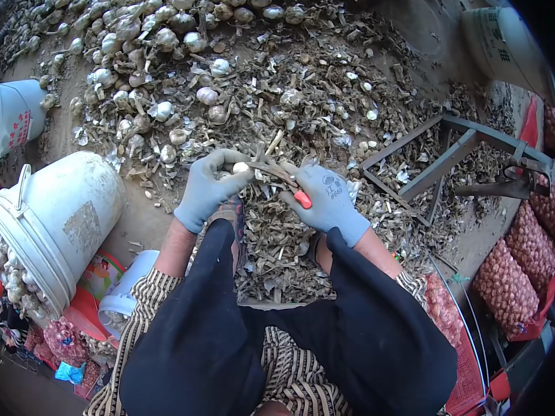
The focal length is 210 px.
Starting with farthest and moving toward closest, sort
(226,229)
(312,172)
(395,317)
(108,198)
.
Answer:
(108,198), (312,172), (226,229), (395,317)

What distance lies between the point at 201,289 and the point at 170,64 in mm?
450

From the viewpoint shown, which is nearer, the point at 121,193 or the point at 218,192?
the point at 218,192

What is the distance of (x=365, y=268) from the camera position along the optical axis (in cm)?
24.4

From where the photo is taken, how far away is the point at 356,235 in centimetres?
34.0

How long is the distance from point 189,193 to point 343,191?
249 mm

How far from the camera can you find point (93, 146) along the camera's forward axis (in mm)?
422

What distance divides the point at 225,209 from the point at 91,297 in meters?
0.531

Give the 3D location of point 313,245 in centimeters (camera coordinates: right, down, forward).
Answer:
(9.1, 9.2, 51.8)

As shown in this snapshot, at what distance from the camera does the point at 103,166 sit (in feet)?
1.390

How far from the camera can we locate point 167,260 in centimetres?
29.3

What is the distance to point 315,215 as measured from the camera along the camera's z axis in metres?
0.342

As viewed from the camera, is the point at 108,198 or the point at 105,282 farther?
the point at 105,282

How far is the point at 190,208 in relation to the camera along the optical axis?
0.296m

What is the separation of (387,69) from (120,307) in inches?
34.90

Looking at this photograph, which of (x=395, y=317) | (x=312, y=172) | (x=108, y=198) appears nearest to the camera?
(x=395, y=317)

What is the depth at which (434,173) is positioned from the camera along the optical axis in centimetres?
43.3

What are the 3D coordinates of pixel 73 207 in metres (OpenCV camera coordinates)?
(-0.413, 0.000, 0.287)

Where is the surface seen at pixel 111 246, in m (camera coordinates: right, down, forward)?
(-0.599, 0.144, 0.594)

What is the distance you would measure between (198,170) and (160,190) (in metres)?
0.280

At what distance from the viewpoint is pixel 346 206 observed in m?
0.345

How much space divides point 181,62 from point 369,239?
0.509 m

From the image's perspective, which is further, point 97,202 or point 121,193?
point 121,193
